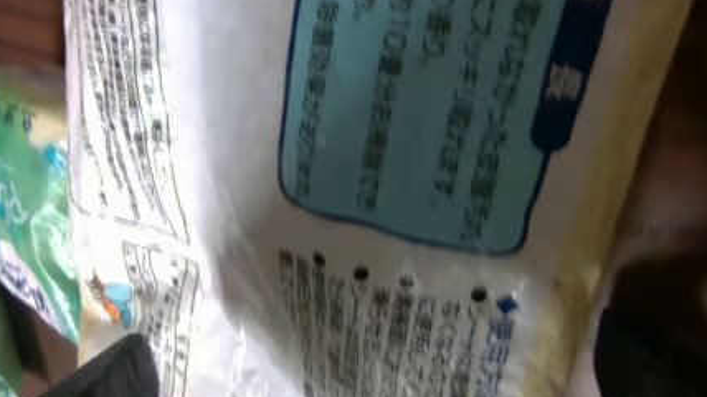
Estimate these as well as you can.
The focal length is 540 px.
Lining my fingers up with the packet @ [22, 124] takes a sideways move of 8.8 cm to the left.
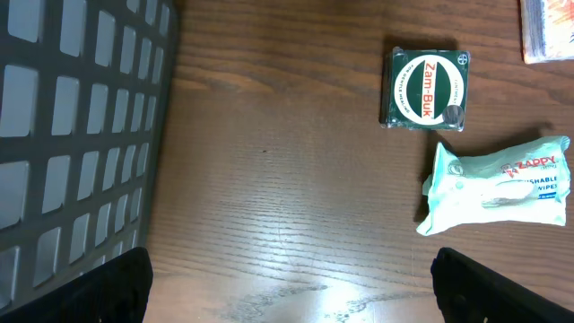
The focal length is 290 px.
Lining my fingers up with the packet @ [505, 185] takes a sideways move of 16.9 cm to the right.
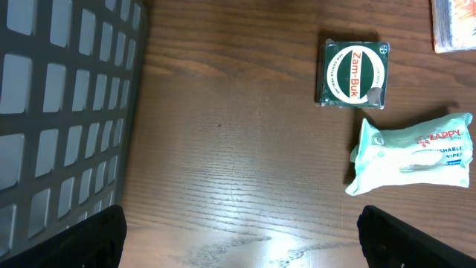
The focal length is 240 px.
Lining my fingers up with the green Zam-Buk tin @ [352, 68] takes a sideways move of 11.0 cm to the right.
